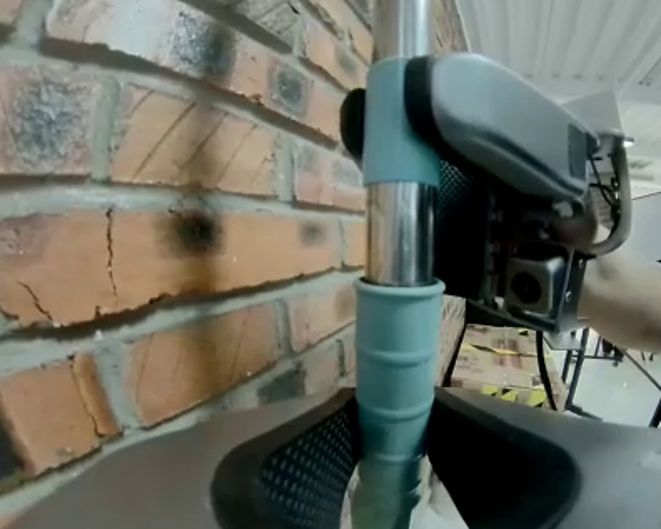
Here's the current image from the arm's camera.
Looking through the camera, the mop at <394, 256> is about 7.1cm away.
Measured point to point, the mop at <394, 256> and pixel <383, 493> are 9.8cm apart.
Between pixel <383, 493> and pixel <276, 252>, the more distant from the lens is pixel <276, 252>.
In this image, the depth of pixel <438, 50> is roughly 53.7cm.
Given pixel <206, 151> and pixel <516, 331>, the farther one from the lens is pixel <516, 331>.
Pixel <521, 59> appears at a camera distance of 154.7cm.
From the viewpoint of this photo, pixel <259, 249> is 17.9cm away.
